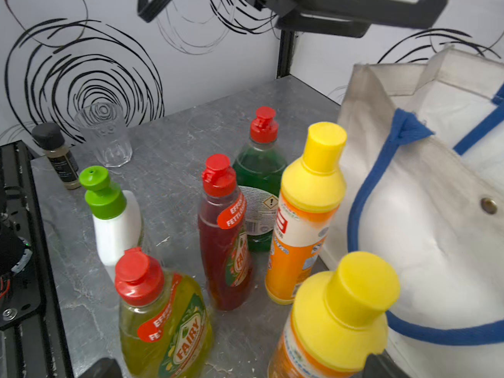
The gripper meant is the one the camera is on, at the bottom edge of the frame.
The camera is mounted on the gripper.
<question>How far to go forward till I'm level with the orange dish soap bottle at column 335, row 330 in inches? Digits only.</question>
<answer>1.3</answer>
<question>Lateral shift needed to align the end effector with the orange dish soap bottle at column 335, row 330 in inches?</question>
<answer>right: 1.8</answer>
